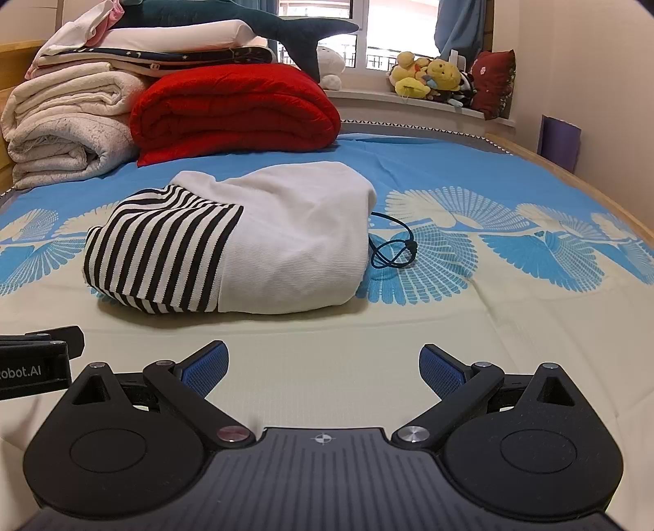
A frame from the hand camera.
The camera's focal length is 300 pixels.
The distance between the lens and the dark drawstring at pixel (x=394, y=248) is 37.6 cm.
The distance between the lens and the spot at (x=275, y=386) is 21.2 cm.
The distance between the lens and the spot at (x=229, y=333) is 25.2 cm.
